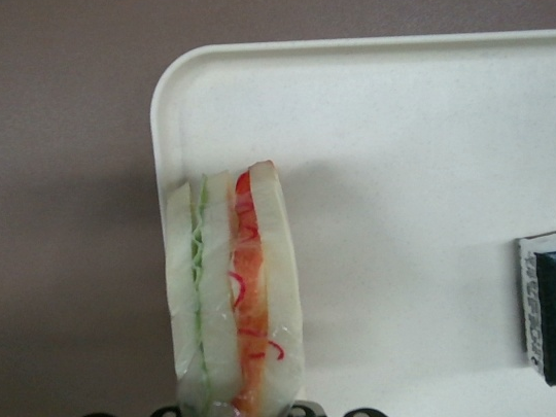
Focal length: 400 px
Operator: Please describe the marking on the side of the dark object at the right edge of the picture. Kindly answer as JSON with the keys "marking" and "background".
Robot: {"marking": "dark lettering", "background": "light grey"}
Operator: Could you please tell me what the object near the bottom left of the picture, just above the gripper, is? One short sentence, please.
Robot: It is a sandwich in clear plastic wrapping.
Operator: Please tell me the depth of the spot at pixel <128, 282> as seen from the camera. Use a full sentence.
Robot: In camera coordinates, the spot at pixel <128, 282> has a depth of 222 mm.
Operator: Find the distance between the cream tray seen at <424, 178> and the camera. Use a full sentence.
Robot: From where the picture was taken, the cream tray seen at <424, 178> is about 204 mm away.
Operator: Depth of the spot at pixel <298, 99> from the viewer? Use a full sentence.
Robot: As far as I can tell, the spot at pixel <298, 99> is 202 mm from the camera.
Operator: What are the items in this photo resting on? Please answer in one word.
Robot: Tray
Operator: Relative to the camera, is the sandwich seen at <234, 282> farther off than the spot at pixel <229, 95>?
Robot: Nope.
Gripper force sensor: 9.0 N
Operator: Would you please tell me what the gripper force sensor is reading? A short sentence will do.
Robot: The gripper force sensor reads 9.0 N.
